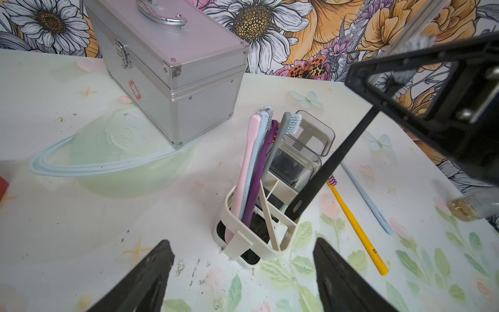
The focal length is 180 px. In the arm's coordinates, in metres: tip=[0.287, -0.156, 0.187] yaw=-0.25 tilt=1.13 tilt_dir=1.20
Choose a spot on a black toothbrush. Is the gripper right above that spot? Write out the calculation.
Black toothbrush: pixel (302, 199)
Where the gripper would land: (211, 276)
Error right in the picture: about 0.074 m
Error up in the picture: about 0.054 m
Picture right, in the arm's axes = (cos(yaw), sin(yaw)) = (cos(-0.25), sin(-0.25)) = (0.969, -0.247)
Picture up, in the arm's axes = (-sin(yaw), cos(yaw)) = (0.247, 0.969)
Move = error right * picture right + error up * picture up = 0.074 * (0.969, -0.247) + 0.054 * (0.247, 0.969) = (0.085, 0.034) m
Target = tip + move = (0.287, -0.156) + (0.085, 0.034) = (0.372, -0.122) m
Length of the move = sqrt(0.085^2 + 0.034^2) = 0.092 m
Lined up (within 0.02 m)? 0.092 >= 0.02, so no
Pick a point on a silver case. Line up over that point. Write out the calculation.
Silver case: pixel (188, 90)
Where the gripper would land: (211, 276)
Error right in the picture: about -0.068 m
Error up in the picture: about 0.205 m
Picture right, in the arm's axes = (cos(yaw), sin(yaw)) = (cos(-0.25), sin(-0.25)) = (0.969, -0.247)
Picture up, in the arm's axes = (-sin(yaw), cos(yaw)) = (0.247, 0.969)
Move = error right * picture right + error up * picture up = -0.068 * (0.969, -0.247) + 0.205 * (0.247, 0.969) = (-0.015, 0.215) m
Target = tip + move = (0.287, -0.156) + (-0.015, 0.215) = (0.272, 0.059) m
Length of the move = sqrt((-0.015)^2 + 0.215^2) = 0.216 m
Already lined up (within 0.02 m)? 0.216 >= 0.02, so no
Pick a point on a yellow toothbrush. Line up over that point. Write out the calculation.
Yellow toothbrush: pixel (354, 220)
Where the gripper would land: (211, 276)
Error right in the picture: about 0.264 m
Error up in the picture: about 0.086 m
Picture right, in the arm's axes = (cos(yaw), sin(yaw)) = (cos(-0.25), sin(-0.25)) = (0.969, -0.247)
Picture up, in the arm's axes = (-sin(yaw), cos(yaw)) = (0.247, 0.969)
Move = error right * picture right + error up * picture up = 0.264 * (0.969, -0.247) + 0.086 * (0.247, 0.969) = (0.277, 0.018) m
Target = tip + move = (0.287, -0.156) + (0.277, 0.018) = (0.564, -0.138) m
Length of the move = sqrt(0.277^2 + 0.018^2) = 0.278 m
Already lined up (within 0.02 m)? 0.278 >= 0.02, so no
